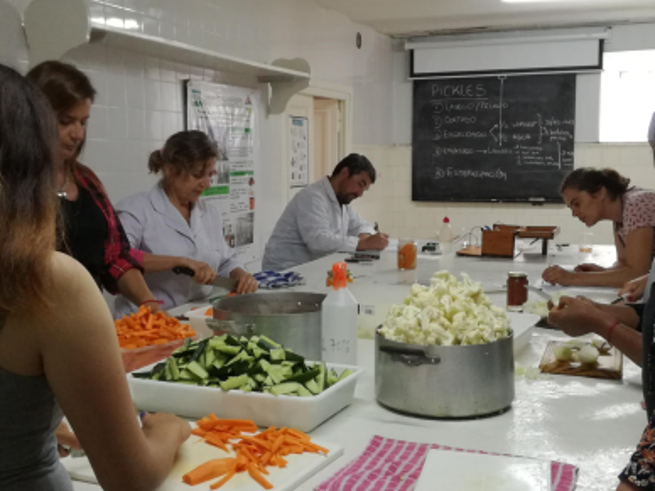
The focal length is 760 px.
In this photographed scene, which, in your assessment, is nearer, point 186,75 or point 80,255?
point 80,255

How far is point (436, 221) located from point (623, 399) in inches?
222

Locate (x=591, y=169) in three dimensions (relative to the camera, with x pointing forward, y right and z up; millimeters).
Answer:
(3826, 1333, 383)

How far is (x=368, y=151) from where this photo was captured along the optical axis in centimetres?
703

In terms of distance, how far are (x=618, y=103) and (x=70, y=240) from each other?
5.33m

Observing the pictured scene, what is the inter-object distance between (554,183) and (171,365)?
575 centimetres

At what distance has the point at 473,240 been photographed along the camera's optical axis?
20.3ft

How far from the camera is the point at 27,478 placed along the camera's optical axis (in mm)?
1060

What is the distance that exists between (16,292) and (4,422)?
20cm

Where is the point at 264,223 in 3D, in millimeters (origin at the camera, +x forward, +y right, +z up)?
(5391, -446, 155)

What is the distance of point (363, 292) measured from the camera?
3.06 metres

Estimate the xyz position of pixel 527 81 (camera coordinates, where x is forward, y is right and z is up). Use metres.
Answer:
(6.83, 1.80, 1.47)

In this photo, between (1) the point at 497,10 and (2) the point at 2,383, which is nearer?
(2) the point at 2,383

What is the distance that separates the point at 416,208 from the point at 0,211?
6.56m

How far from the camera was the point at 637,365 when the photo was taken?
193 centimetres

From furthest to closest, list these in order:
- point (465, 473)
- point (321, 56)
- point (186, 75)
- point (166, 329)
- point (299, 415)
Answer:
point (321, 56) → point (186, 75) → point (166, 329) → point (299, 415) → point (465, 473)

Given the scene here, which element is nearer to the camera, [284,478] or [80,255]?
[284,478]

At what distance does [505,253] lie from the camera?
14.4 ft

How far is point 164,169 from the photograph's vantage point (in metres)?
3.42

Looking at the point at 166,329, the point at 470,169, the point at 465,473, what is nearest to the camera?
the point at 465,473

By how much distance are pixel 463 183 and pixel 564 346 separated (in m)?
5.23

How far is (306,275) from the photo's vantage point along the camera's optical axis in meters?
3.69

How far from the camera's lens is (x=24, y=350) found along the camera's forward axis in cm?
98
